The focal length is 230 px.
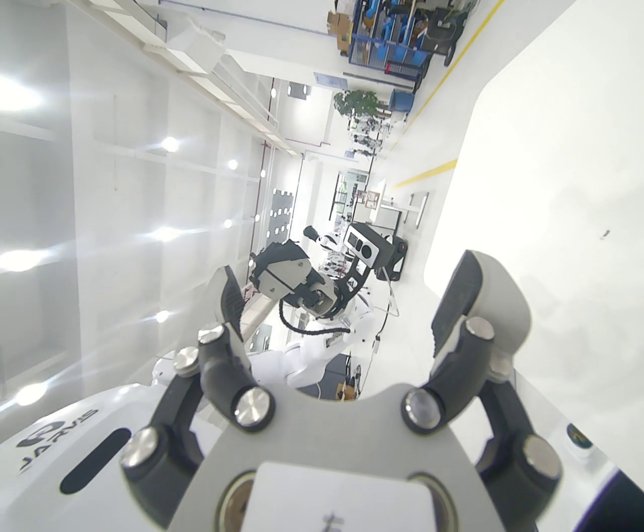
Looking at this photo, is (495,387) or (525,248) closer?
(495,387)

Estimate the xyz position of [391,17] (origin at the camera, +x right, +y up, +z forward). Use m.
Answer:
(0.792, 3.664, 3.566)

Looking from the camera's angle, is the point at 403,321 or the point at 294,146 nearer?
the point at 403,321

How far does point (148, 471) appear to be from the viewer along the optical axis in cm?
5.5

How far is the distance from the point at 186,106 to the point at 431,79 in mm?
5027

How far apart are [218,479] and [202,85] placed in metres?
6.83

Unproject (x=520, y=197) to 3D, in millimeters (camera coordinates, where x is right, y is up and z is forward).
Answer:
(314, 90, 391)

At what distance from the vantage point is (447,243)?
619mm

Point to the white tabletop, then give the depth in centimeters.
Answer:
(544, 177), 35.4 centimeters

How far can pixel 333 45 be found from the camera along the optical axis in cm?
413.4

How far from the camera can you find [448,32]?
9.556ft

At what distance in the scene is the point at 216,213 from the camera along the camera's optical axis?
6191mm

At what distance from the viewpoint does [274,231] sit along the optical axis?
8153mm

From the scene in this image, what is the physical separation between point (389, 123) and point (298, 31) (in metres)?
2.53

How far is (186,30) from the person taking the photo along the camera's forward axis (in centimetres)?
384.9

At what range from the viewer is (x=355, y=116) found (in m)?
5.64

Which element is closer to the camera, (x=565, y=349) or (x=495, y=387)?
(x=495, y=387)

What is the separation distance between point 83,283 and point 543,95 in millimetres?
5738
